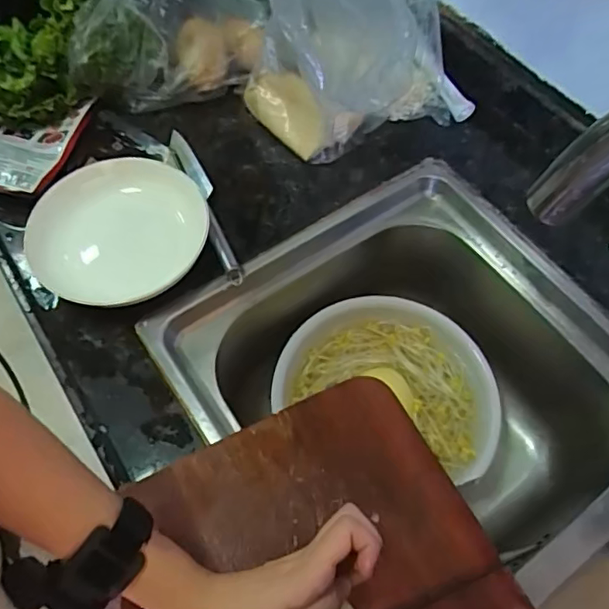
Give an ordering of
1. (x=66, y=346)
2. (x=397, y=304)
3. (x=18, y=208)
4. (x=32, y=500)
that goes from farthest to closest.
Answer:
1. (x=397, y=304)
2. (x=18, y=208)
3. (x=66, y=346)
4. (x=32, y=500)

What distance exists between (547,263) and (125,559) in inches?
18.91

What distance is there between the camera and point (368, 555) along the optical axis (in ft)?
1.146

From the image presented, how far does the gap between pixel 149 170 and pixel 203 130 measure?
0.358 ft

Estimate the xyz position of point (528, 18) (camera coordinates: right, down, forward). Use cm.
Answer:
(26.0, -33.2, 63.7)

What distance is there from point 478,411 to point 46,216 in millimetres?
510

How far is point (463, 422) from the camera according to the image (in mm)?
626

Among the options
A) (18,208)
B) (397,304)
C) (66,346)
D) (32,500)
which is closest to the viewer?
(32,500)

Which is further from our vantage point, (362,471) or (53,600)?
(362,471)

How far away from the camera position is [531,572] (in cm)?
46.1

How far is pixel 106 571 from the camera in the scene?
12.51 inches

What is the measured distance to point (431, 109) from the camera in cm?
65.4

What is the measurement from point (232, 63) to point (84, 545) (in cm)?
52.1

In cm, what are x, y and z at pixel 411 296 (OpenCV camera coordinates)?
(12.7, -1.0, 65.5)

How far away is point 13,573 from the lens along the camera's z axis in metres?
0.336

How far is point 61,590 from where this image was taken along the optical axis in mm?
328

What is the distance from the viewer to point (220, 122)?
65.1 cm

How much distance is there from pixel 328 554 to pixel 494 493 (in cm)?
36.9

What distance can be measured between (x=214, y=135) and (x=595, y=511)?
21.56 inches

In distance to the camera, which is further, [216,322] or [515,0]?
[515,0]

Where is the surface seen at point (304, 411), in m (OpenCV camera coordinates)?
(0.000, 0.091, 0.468)

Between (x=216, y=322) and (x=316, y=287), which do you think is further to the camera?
(x=316, y=287)

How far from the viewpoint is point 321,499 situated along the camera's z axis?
432 mm
